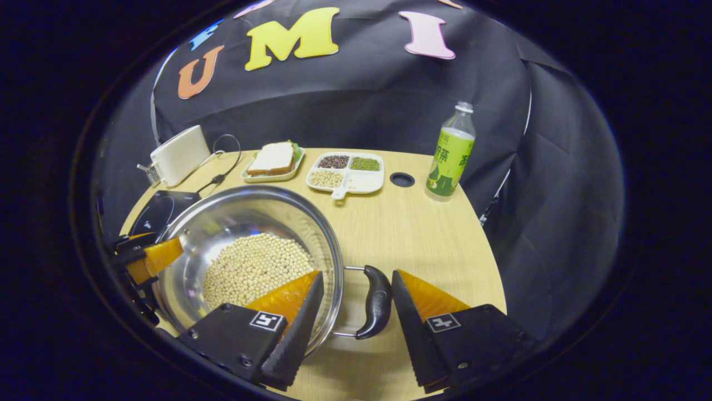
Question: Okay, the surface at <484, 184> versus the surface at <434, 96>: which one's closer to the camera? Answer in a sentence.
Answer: The surface at <434, 96> is nearer the lens.

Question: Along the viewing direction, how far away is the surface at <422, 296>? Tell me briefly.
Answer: Maybe 9.7 centimetres.

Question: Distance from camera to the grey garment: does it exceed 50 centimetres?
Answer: The camera can't see the grey garment from here.

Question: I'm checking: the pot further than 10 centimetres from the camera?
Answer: Yes

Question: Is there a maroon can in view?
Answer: No

